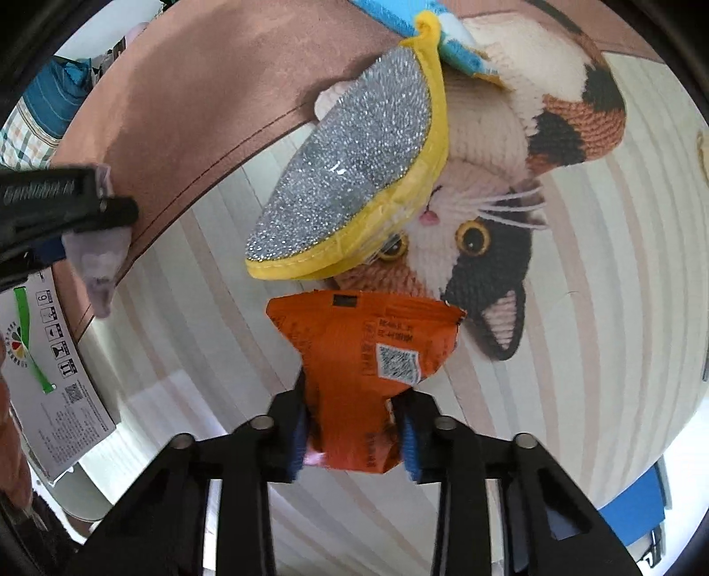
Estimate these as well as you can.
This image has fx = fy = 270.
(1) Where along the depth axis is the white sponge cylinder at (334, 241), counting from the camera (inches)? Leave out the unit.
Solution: white sponge cylinder not visible
(2) what is distance of the surface at (575, 228) to the camera
I need it in inches. Leave out the unit.
Solution: 4.1
(3) Depth order question: does the cat-print mat at (576, 265) come after the surface at (235, 447) going away from the camera?
Solution: yes
(4) please estimate depth for the orange snack bag at (372, 354)
I need it in inches. Leave out the unit.
Solution: 3.7
